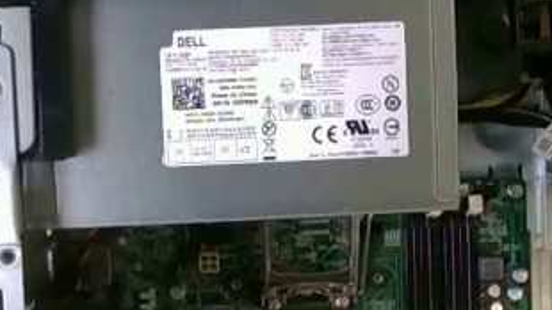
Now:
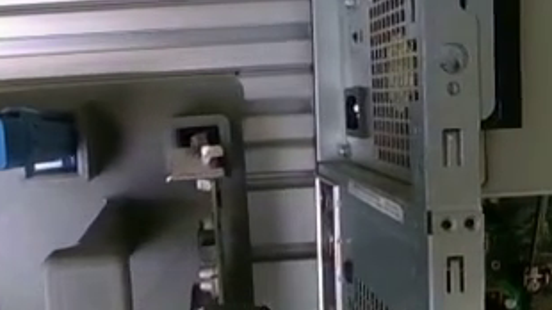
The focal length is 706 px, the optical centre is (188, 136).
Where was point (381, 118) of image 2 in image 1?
hidden
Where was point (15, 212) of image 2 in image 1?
out of view
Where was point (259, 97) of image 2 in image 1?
hidden
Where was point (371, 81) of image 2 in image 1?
hidden
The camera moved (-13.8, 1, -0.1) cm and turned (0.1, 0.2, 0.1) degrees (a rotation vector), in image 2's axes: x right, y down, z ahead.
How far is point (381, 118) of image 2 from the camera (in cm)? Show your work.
Same point in image 1: hidden, so can't triangulate
Depth ≈ 30.0 cm
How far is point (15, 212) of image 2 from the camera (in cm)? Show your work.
Same point in image 1: out of view, so can't triangulate
Depth ≈ 37.1 cm
